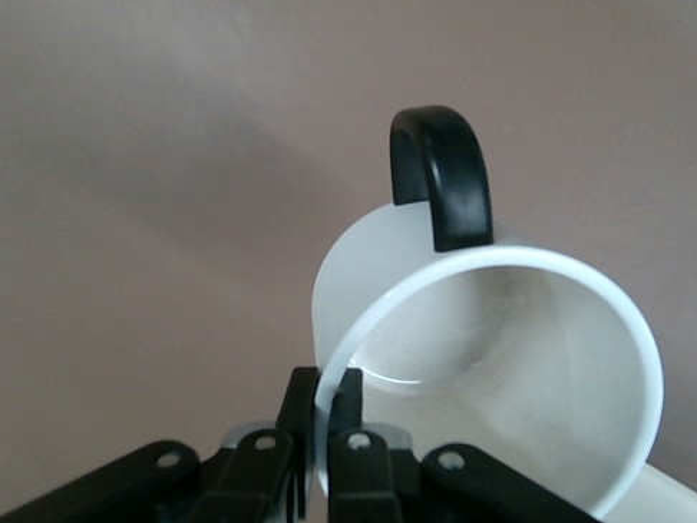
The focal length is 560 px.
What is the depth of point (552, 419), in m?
0.177
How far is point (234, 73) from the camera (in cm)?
42.9
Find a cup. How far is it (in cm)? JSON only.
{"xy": [494, 343], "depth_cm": 21.3}
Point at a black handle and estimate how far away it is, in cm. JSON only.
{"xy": [436, 159], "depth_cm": 14.1}
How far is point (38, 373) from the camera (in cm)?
44.2
